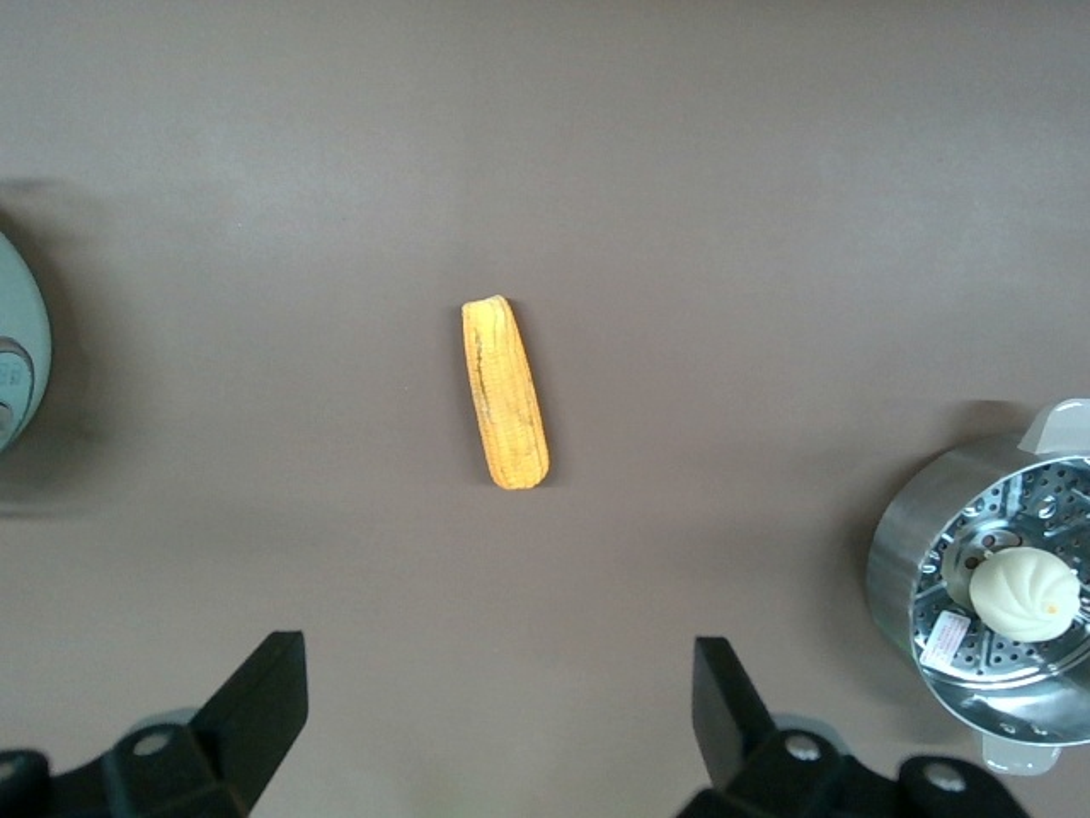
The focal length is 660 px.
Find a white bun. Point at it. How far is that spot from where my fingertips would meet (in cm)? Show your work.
Where the fingertips would meet: pixel (505, 651), depth: about 16.4 cm
White bun: pixel (1022, 590), depth: about 51.4 cm
Ahead = object depth - fingertip depth = 51.4 - 16.4 = 35.0 cm
Right of the fingertips: about 38.4 cm
Down from the fingertips: about 8.1 cm
Total distance = sqrt(ahead^2 + right^2 + down^2) = sqrt(35.0^2 + 38.4^2 + 8.1^2) = 52.6 cm
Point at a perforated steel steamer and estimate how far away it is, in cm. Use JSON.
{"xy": [920, 564], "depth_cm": 49.2}
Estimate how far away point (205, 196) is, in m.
0.529
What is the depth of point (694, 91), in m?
0.506
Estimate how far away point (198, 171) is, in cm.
52.5
